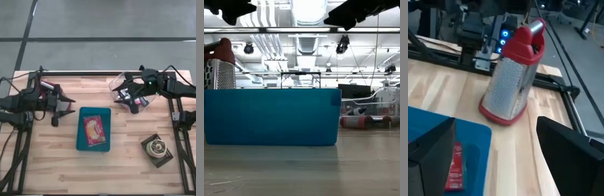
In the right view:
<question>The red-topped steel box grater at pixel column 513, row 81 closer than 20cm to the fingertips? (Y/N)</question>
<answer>N</answer>
